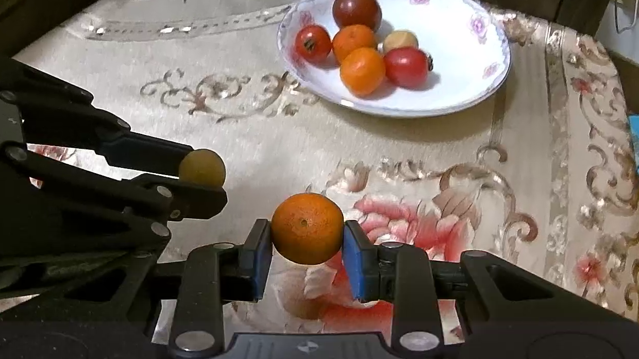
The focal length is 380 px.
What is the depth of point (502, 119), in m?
0.254
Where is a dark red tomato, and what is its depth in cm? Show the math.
Pixel: (406, 65)
Opposite edges: (408, 47), (408, 88)
Size in the image = 88 - 47 = 41 px
Actual size ≈ 2.9 cm
Depth = focal length · actual size / size in the image = 380 · 2.9 / 41 = 26.9 cm
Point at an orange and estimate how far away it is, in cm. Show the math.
Pixel: (306, 225)
Opposite edges: (307, 193), (307, 264)
Size in the image = 264 - 193 = 71 px
Actual size ≈ 2.6 cm
Depth = focal length · actual size / size in the image = 380 · 2.6 / 71 = 13.9 cm
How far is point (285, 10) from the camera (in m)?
0.361
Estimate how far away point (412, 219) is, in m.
0.211
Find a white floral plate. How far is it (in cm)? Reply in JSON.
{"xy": [467, 46], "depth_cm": 29.2}
